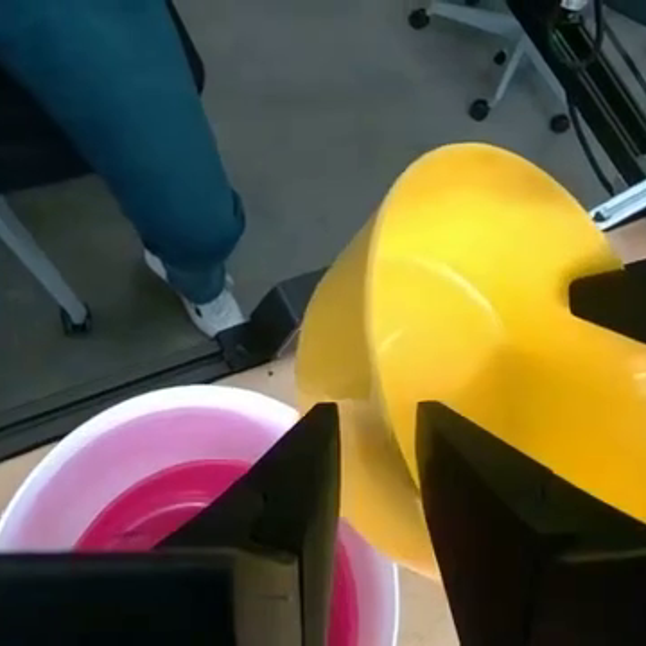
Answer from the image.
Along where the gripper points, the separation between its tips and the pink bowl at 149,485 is 107 millimeters.
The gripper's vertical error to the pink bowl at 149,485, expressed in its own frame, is 90 millimeters down.
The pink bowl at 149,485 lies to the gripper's left.
